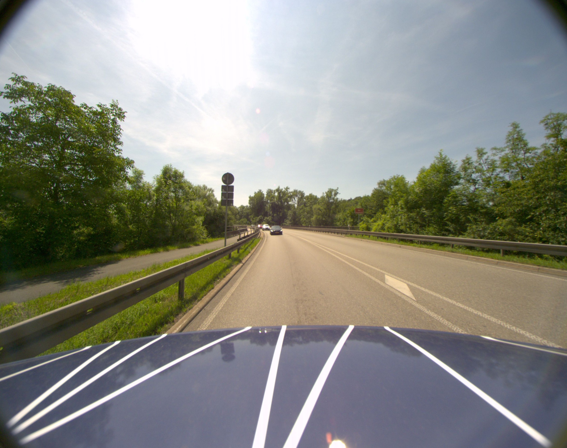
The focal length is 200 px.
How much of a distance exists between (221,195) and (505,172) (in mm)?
16795

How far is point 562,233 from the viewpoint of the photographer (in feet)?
24.1

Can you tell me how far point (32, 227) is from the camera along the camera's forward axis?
23.3 ft

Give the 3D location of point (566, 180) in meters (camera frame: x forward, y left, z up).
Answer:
(8.75, -12.38, 1.99)

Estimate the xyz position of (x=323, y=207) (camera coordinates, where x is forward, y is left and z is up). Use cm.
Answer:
(4984, -978, 456)

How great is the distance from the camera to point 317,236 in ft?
77.8

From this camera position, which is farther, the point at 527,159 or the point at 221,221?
the point at 221,221

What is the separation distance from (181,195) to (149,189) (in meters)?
3.43

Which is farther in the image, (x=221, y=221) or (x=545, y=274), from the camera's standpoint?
(x=221, y=221)

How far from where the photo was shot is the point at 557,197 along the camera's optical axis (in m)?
9.24

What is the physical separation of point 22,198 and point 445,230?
63.5ft

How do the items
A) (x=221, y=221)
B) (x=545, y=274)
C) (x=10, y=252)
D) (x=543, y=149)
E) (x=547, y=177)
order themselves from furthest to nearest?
(x=221, y=221)
(x=543, y=149)
(x=547, y=177)
(x=10, y=252)
(x=545, y=274)

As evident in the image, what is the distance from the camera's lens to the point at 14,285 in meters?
5.52

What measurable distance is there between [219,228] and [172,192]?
36.7m

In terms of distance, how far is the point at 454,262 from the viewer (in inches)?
309

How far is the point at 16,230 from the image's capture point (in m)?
8.08

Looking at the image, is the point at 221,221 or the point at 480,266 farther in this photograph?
the point at 221,221

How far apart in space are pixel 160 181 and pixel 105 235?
13.8ft

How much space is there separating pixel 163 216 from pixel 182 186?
9.12ft

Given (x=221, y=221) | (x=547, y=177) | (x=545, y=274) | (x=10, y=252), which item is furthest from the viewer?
(x=221, y=221)

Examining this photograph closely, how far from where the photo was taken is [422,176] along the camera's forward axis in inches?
593

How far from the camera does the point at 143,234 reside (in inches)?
456

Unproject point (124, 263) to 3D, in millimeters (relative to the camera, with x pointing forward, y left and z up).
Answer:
(8328, 6690, -1564)
